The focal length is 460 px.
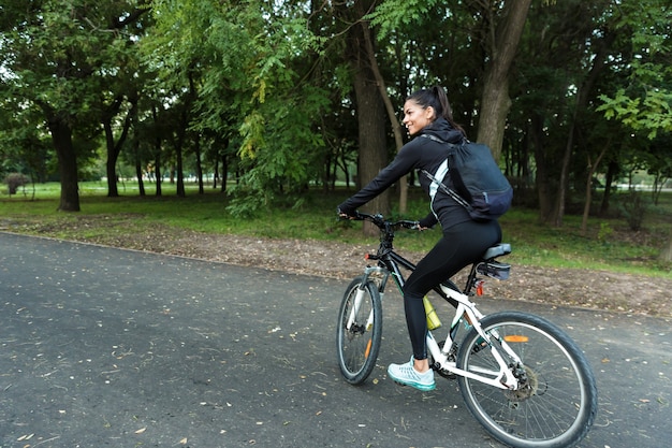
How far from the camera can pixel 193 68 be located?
1041cm

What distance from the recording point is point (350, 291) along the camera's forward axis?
12.4ft

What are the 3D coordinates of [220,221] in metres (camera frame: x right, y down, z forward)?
(-3.64, -0.07, 14.61)

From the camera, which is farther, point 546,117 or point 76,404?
point 546,117

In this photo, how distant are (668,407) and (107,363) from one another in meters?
4.23

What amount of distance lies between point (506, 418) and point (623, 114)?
7.39m

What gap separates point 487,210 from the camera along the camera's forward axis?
267 cm

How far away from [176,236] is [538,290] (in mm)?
7891

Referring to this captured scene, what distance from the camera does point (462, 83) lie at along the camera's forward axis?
704 inches

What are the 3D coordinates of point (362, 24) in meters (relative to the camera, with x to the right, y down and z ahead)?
(0.54, -4.10, 9.50)

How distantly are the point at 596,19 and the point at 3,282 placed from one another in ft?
45.1

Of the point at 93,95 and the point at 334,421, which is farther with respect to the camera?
the point at 93,95

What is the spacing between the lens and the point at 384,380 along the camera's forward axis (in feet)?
11.8

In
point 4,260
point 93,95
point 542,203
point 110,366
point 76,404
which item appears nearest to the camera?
point 76,404

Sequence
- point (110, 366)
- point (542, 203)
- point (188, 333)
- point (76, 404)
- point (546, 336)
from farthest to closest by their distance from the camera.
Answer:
point (542, 203), point (188, 333), point (110, 366), point (76, 404), point (546, 336)

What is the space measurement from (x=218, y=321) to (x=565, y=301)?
429cm

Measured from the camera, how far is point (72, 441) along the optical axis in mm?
2734

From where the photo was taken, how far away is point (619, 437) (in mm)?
2840

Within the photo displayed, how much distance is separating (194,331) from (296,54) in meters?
5.54

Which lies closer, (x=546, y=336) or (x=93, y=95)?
(x=546, y=336)

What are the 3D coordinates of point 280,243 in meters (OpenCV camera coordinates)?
(-1.20, 0.42, 10.03)

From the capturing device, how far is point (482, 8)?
1114cm

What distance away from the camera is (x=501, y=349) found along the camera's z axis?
2.80 m
